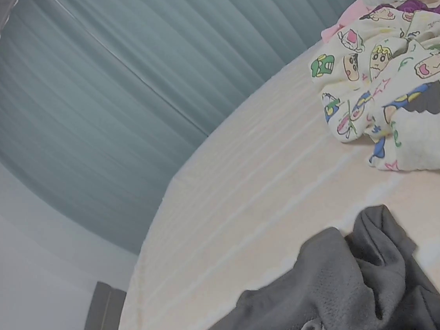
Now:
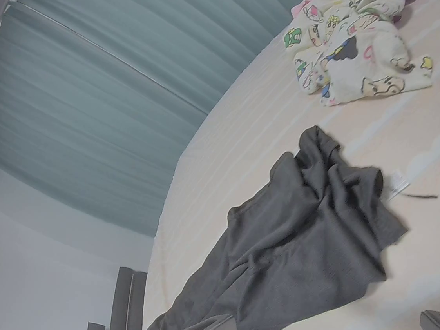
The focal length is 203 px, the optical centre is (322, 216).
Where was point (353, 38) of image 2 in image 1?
[437, 84]
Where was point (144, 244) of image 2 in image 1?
[126, 262]
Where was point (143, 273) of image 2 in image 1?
[121, 295]
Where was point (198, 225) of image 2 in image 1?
[183, 284]
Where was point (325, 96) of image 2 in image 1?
[379, 155]
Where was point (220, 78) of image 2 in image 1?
[225, 100]
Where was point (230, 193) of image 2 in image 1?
[228, 257]
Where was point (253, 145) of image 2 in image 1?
[261, 197]
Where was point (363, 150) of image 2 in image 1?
out of view
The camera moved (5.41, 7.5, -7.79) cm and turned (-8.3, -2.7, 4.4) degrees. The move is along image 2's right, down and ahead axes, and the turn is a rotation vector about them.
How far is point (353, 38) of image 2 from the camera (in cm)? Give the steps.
Same point in image 1: (437, 84)
Lens distortion: too large to triangulate
Depth ≈ 19.1 cm
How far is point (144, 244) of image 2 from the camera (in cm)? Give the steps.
Same point in image 1: (126, 262)
Lens distortion: too large to triangulate
Depth ≈ 184.6 cm
